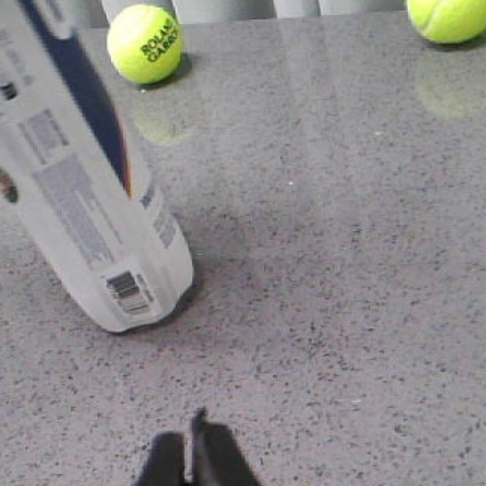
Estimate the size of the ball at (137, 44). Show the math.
Actual size ≈ 6.7 cm
Opposite edges: (107, 44), (182, 44)
Apparent size = 182 - 107 = 75 px
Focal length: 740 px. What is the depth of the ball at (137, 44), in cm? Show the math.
Distance = focal length * actual size / apparent size = 740 * 6.7 / 75 = 66.1 cm
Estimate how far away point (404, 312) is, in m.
0.377
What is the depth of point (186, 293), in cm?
43.5
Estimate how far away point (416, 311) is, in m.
0.375
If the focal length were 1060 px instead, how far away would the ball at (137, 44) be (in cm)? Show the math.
Distance = focal length * actual size / apparent size = 1060 * 6.7 / 75 = 94.7 cm
